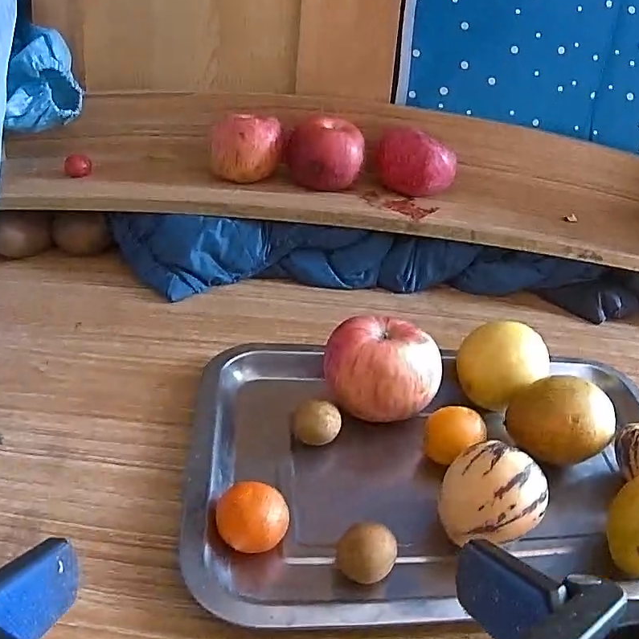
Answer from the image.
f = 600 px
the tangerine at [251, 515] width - 3.4 cm
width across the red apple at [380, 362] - 6.7 cm
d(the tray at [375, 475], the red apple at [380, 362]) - 6.1 cm
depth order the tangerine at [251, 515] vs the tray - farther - The tray
